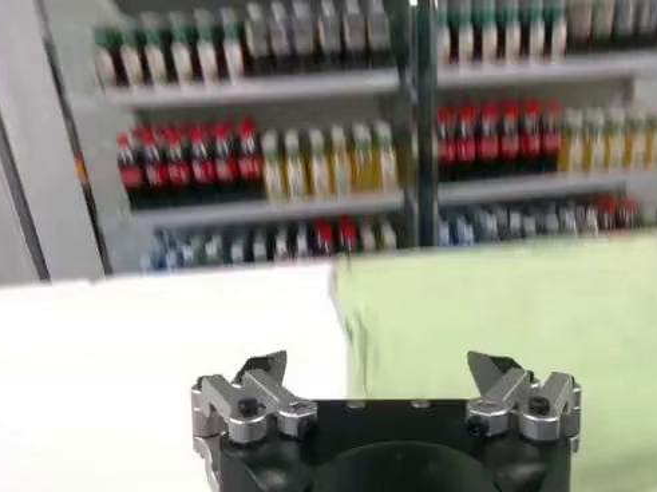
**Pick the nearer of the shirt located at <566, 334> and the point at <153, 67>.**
the shirt located at <566, 334>

